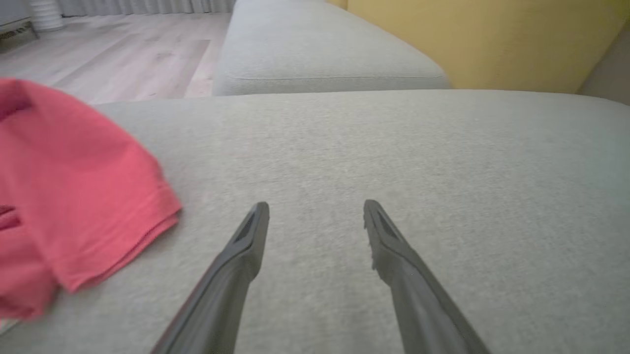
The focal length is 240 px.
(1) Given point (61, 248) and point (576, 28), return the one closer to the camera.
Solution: Point (61, 248)
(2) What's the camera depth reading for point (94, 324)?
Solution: 11.3cm
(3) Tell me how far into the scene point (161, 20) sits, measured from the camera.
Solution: 244.0cm
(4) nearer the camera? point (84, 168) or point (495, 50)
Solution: Point (84, 168)
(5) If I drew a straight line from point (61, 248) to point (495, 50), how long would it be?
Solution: 72.6cm
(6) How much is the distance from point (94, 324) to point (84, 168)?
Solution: 9.5cm
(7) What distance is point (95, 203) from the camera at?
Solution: 13.9cm
